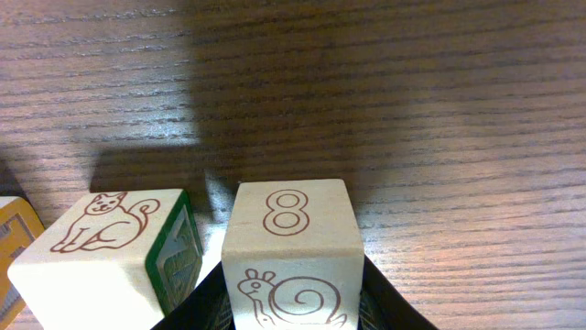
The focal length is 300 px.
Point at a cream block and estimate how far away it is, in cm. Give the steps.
Position in the image: (291, 248)
Edges: (222, 254), (363, 254)
Size in the image = 363 - 222 = 141 px
True size: about 3.1 cm
Depth = focal length * true size / size in the image = 300 * 3.1 / 141 = 6.6 cm
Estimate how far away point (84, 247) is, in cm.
6.7
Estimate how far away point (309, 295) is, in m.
0.070
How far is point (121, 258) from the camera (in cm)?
6.4
